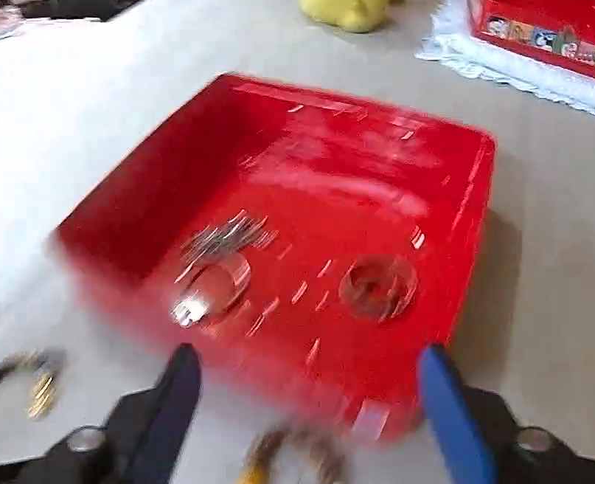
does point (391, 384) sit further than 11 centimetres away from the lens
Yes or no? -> yes
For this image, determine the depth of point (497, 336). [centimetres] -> Depth: 27.7 centimetres.
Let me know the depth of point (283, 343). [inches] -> Its depth is about 11.1 inches.
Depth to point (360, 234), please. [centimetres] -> Estimated at 34.1 centimetres.
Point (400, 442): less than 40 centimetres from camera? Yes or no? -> yes
